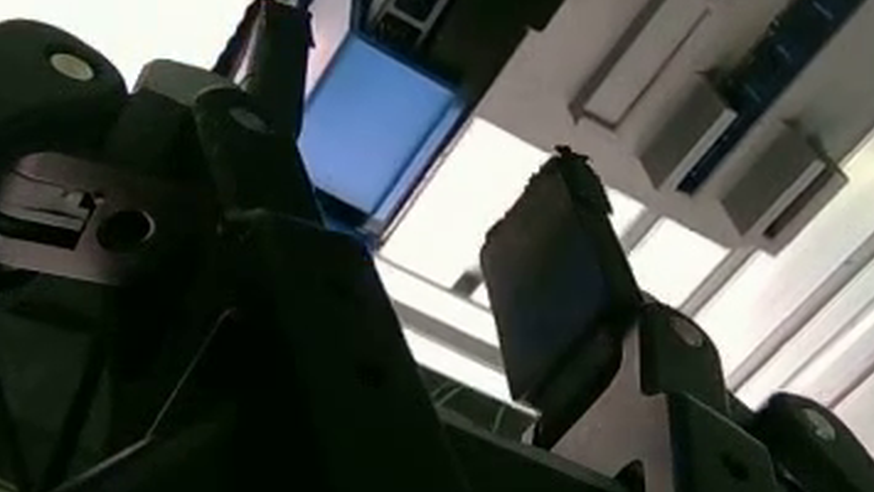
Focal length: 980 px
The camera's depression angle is 56 deg.
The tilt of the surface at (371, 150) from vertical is 89 deg.
